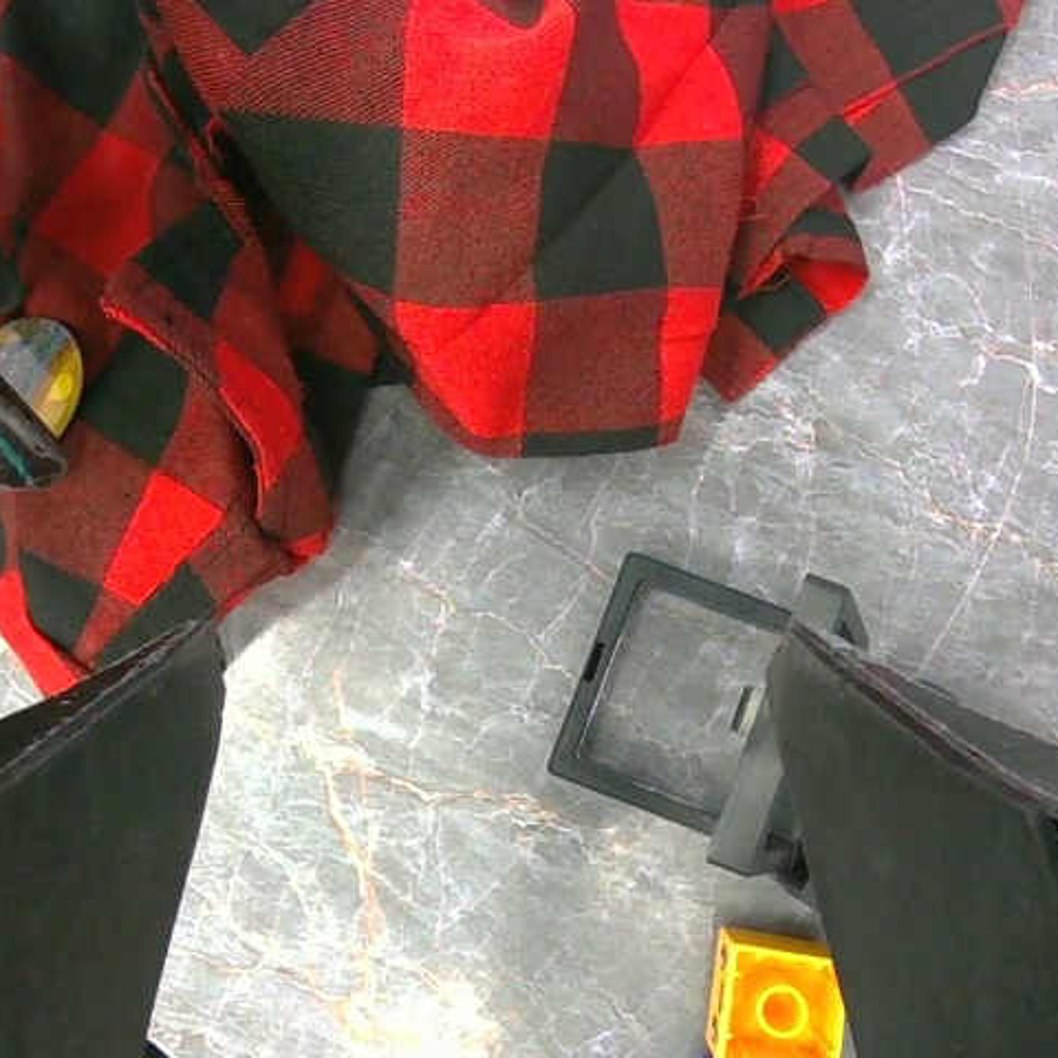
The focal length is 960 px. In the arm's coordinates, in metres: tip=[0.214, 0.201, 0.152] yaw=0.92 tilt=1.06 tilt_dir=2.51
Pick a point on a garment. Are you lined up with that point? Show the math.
Garment: pixel (486, 199)
Spot straight below the gripper: (519, 668)
Offset right in the picture ~ -0.005 m
Offset up in the picture ~ 0.102 m
Picture right, in the arm's axes = (cos(yaw), sin(yaw)) = (cos(0.92), sin(0.92)) = (0.606, 0.796)
Picture up, in the arm's axes = (-sin(yaw), cos(yaw)) = (-0.796, 0.606)
Move = offset right * picture right + offset up * picture up = -0.005 * (0.606, 0.796) + 0.102 * (-0.796, 0.606) = (-0.084, 0.058) m
New position = tip + move = (0.214, 0.201) + (-0.084, 0.058) = (0.130, 0.259) m
Length of the move = sqrt((-0.084)**2 + 0.058**2) = 0.102 m
Lined up (within 0.02 m)? 0.102 >= 0.02, so no
